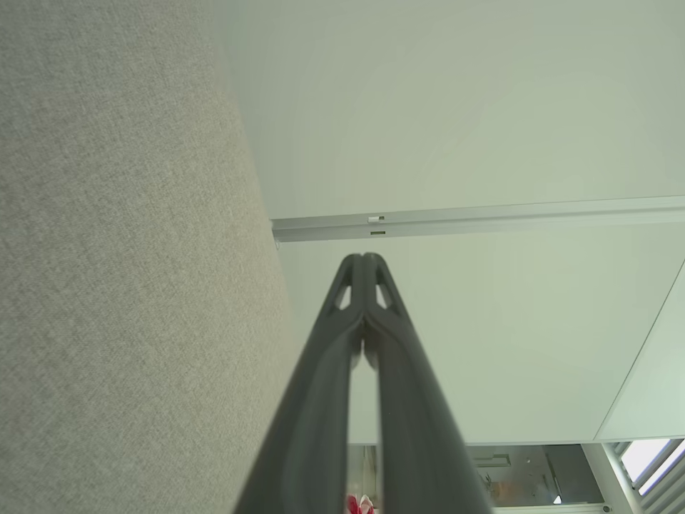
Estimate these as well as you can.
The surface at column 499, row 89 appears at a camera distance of 59.3 cm.
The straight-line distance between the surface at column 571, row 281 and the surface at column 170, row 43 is 88.8 cm.
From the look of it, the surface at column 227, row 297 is 29.2 cm from the camera.
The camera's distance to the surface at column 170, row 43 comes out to 23.3 cm.
